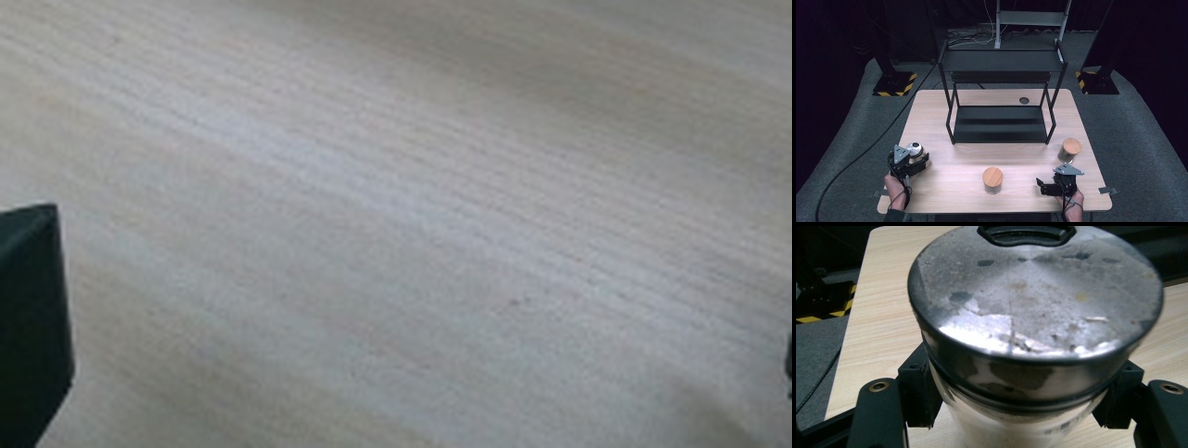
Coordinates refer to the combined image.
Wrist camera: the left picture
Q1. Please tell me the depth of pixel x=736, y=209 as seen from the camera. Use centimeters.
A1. Depth: 12.4 cm.

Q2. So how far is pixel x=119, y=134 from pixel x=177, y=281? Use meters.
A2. My estimate is 0.031 m.

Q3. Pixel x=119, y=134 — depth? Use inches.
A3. It's 5.1 in away.

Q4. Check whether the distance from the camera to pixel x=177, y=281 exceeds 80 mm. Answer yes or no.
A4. Yes.

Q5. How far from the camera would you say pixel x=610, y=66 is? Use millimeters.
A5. Estimated at 139 mm.

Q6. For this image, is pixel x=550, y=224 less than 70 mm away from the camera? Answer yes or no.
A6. No.

